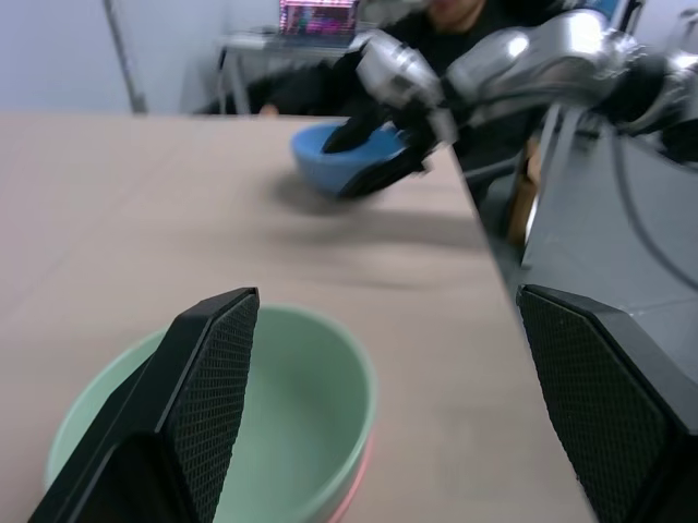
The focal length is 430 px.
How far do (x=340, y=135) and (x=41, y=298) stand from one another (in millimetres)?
319

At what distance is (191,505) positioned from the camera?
63 mm

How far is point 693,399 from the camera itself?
0.058 meters

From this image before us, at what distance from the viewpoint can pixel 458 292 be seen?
36.6 cm

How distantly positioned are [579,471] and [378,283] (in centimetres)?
29.6

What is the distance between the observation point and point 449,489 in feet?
0.734

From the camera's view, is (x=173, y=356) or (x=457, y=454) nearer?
(x=173, y=356)

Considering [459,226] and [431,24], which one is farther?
[431,24]

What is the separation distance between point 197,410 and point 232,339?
0.82 inches

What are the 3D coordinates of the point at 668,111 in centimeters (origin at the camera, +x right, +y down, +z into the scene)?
(26.7, -12.7, 35.6)

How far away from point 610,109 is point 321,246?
28.8cm

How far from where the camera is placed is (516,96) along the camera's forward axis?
0.362 meters

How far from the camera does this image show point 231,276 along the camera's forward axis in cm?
37.5

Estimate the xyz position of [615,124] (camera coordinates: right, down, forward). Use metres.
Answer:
(0.244, -0.127, 0.389)

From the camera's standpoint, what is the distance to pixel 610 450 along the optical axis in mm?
68

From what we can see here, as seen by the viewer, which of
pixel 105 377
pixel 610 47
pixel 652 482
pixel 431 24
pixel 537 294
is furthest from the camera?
pixel 431 24

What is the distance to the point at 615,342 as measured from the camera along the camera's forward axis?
0.068 m

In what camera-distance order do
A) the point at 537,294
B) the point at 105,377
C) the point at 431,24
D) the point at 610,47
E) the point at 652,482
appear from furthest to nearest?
the point at 431,24 > the point at 610,47 > the point at 105,377 > the point at 537,294 > the point at 652,482

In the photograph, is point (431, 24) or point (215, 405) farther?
point (431, 24)

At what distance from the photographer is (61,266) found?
0.387 m

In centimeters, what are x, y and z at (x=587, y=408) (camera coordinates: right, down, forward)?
(4.1, 2.5, 7.4)

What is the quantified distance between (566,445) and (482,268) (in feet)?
1.068
